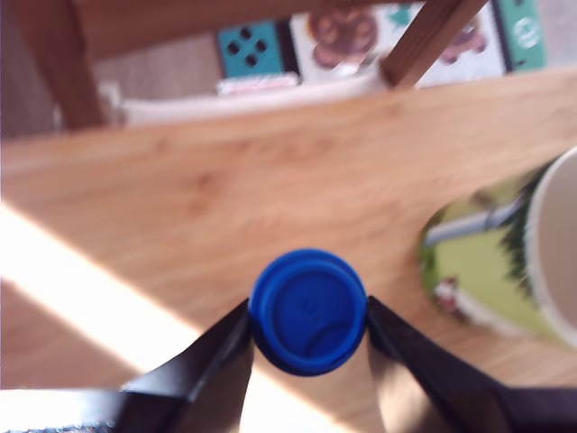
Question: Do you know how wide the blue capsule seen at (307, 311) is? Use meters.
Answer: Roughly 0.033 meters

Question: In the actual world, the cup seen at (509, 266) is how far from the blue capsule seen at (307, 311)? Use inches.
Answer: Roughly 3.7 inches

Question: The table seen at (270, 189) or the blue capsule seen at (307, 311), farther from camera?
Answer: The table

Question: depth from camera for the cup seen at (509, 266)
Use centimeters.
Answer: Roughly 16.0 centimeters

